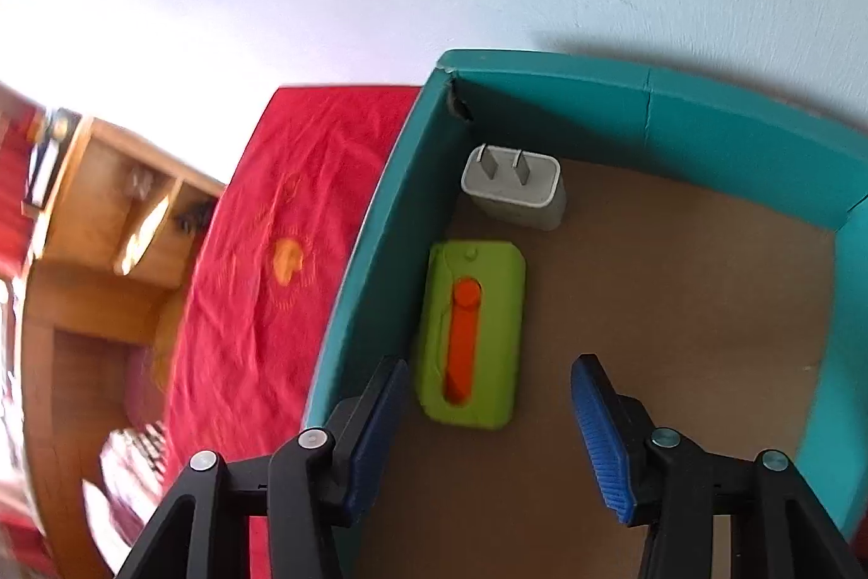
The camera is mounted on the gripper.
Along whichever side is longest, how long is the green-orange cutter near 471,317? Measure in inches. ~3 inches
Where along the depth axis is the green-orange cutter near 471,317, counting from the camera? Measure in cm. ~14 centimeters
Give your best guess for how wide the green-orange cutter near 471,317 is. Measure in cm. ~4 centimeters
